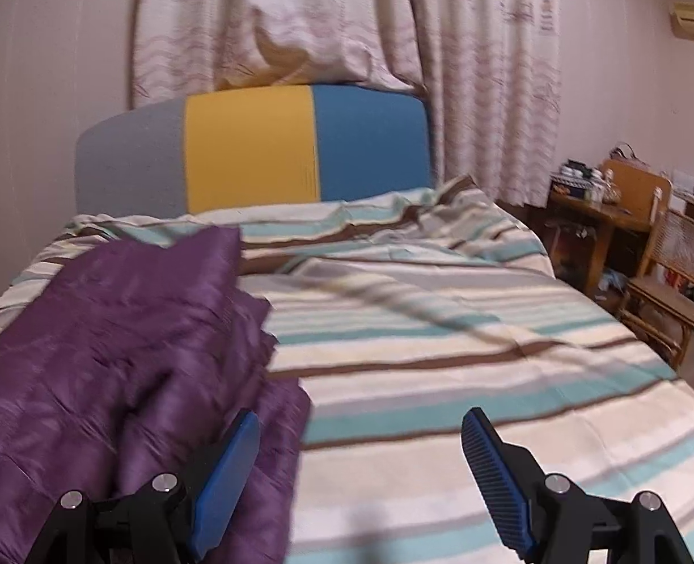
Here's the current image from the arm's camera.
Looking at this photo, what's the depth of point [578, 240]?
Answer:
approximately 131.5 centimetres
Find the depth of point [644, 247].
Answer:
approximately 118.4 centimetres
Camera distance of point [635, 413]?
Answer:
approximately 23.7 centimetres
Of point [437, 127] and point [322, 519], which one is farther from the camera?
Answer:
point [437, 127]
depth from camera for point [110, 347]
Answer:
approximately 14.4 centimetres
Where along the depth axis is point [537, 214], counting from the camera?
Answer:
approximately 142.6 centimetres
